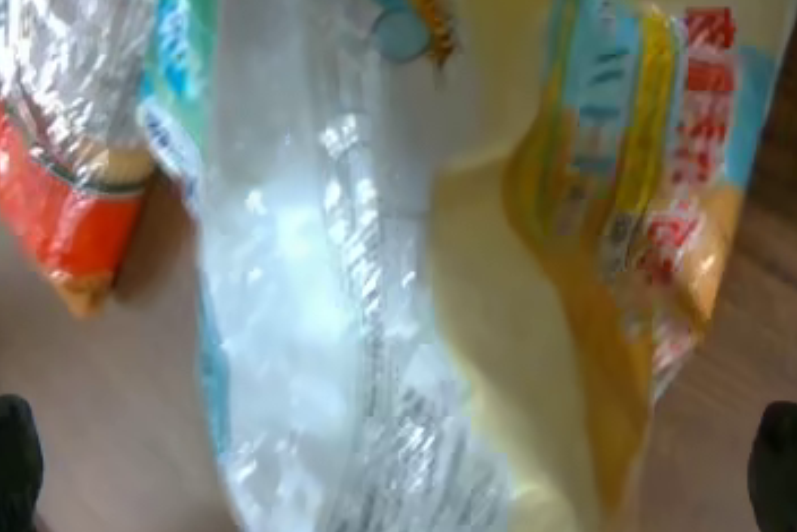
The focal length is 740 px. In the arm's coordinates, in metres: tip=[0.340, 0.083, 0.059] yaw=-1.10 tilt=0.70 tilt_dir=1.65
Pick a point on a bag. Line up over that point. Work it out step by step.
Bag: pixel (583, 173)
Where the gripper would land: (390, 438)
Error right in the image ≈ 0.012 m
Error up in the image ≈ 0.032 m
Image right, in the arm's axes = (cos(yaw), sin(yaw)) = (cos(-1.10), sin(-1.10)) = (0.454, -0.891)
Image up, in the arm's axes = (-sin(yaw), cos(yaw)) = (0.891, 0.454)
Move = error right × image right + error up × image up = 0.012 × (0.454, -0.891) + 0.032 × (0.891, 0.454) = (0.034, 0.004) m
New position = tip + move = (0.340, 0.083) + (0.034, 0.004) = (0.374, 0.087) m
Distance to move = √(0.034² + 0.004²) = 0.034 m
Lined up to begin with (within 0.02 m)? 0.034 ≥ 0.02, so no
